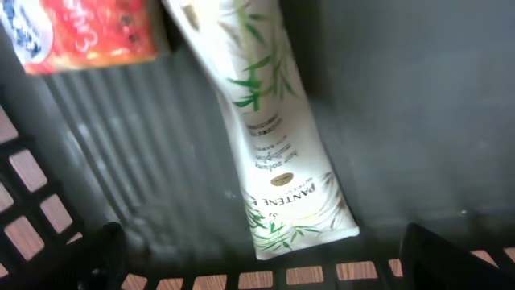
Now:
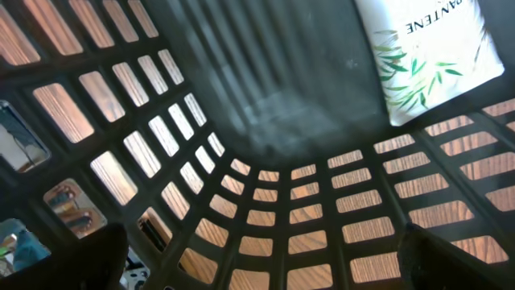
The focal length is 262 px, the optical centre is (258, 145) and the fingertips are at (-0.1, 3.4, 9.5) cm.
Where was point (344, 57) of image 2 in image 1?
[223, 187]
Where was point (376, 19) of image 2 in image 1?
[243, 181]
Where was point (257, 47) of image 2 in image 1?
[135, 157]
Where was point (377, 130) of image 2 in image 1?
[250, 257]
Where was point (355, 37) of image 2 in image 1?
[232, 174]
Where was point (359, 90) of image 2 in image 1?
[235, 218]
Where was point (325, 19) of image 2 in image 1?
[205, 154]
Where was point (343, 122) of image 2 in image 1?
[220, 242]
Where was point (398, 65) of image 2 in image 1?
[259, 222]
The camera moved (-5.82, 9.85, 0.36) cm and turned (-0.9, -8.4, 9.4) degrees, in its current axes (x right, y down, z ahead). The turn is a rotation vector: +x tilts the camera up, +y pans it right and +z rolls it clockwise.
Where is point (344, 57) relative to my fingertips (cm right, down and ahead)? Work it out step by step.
In image 1: (223, 187)
Lens distortion: small
With the camera's turn undone = (223, 187) rotated by (0.9, 8.4, -9.4) degrees = (268, 184)
Parallax in y = 184 - 57 = 127 px
Pixels from centre = 184 - 145 = 39 px
Depth = (focal length * move down - pixels from centre * move ahead) / parallax = (262 * 9.85 - 39 * 0.36) / 127 = (2580.7 - 14.04) / 127 = 2566.66 / 127 = 20.2 cm
Right of the camera = (x - centre x) * depth / focal length = (344 - 258) * 20.2 / 262 = 6.6 cm
Down from the camera = (y - centre y) * depth / focal length = (57 - 145) * 20.2 / 262 = -6.8 cm
Offset = (right, down, depth) - fingertips = (6.6, -6.8, 20.2) - (-0.1, 3.4, 9.5) = (6.7, -10.2, 10.7) cm
Is that point where the fingertips would close? no
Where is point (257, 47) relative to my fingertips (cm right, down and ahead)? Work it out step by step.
In image 1: (135, 157)
Lens distortion: small
With the camera's turn undone = (135, 157) rotated by (0.9, 8.4, -9.4) degrees = (182, 168)
Parallax in y = 168 - 47 = 121 px
Pixels from centre = 168 - 145 = 23 px
Depth = (focal length * move down - pixels from centre * move ahead) / parallax = (262 * 9.85 - 23 * 0.36) / 121 = (2580.7 - 8.28) / 121 = 2572.42 / 121 = 21.3 cm
Right of the camera = (x - centre x) * depth / focal length = (257 - 258) * 21.3 / 262 = -0.1 cm
Down from the camera = (y - centre y) * depth / focal length = (47 - 145) * 21.3 / 262 = -8.0 cm
Offset = (right, down, depth) - fingertips = (-0.1, -8.0, 21.3) - (-0.1, 3.4, 9.5) = (0.0, -11.4, 11.8) cm
Is that point where the fingertips would close? no
